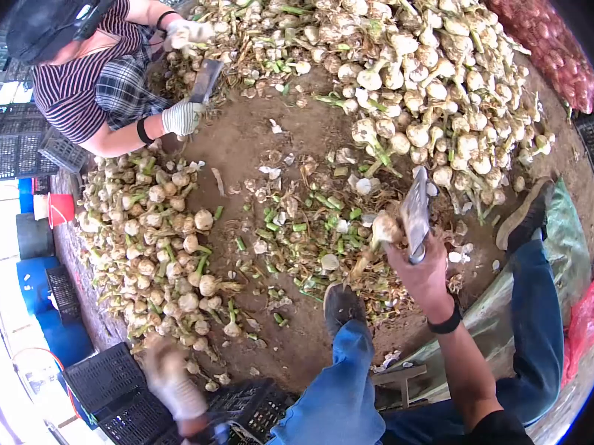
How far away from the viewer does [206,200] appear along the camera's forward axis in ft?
2.081

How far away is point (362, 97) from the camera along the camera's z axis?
427 mm

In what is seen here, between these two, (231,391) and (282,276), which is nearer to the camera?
(282,276)

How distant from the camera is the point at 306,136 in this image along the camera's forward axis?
535 millimetres

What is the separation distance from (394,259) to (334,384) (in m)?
0.194

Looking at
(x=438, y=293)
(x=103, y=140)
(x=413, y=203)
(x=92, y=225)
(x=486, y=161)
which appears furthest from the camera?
(x=92, y=225)

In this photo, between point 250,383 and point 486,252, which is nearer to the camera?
point 486,252

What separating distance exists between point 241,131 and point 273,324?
556 millimetres

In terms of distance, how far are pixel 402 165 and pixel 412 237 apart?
0.312 metres

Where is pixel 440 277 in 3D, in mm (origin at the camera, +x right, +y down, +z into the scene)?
(207, 76, 274)

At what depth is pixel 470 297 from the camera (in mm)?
453

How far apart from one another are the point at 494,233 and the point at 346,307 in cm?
44.6

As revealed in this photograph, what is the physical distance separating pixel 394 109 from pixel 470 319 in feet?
1.873

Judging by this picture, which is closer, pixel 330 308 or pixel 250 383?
pixel 330 308

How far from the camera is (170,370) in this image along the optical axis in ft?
0.863

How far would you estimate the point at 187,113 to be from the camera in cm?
48.2

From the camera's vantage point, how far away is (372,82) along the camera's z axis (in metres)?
0.390

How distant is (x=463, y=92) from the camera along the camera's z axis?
33.8cm

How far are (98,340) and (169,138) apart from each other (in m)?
1.660

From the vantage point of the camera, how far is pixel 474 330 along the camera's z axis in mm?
466

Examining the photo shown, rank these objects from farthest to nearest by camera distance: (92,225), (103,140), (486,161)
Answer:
(92,225)
(103,140)
(486,161)

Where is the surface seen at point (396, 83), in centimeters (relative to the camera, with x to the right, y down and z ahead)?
(21.7, -29.7, 38.9)

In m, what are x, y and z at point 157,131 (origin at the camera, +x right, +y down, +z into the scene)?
(-0.362, -0.244, 0.486)
